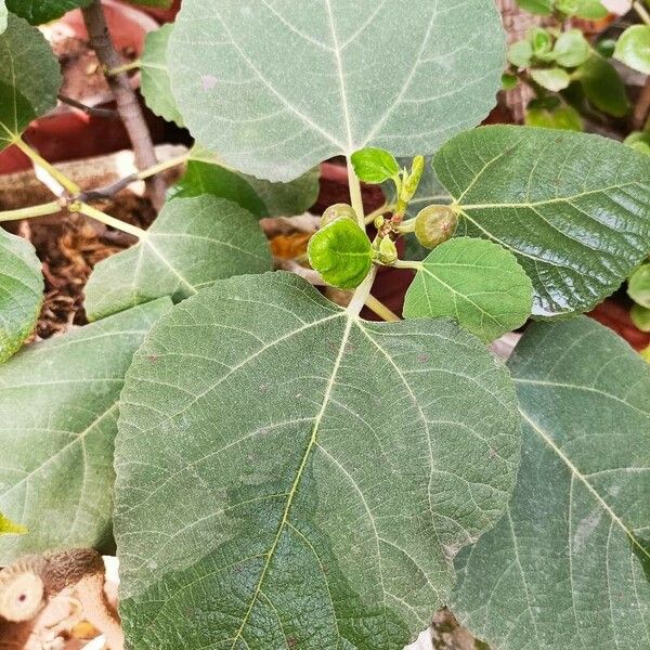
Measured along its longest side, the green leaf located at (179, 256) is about 7.1 cm.
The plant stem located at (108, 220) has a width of 0.4 cm.
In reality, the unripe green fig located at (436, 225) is 1.3 cm wide.
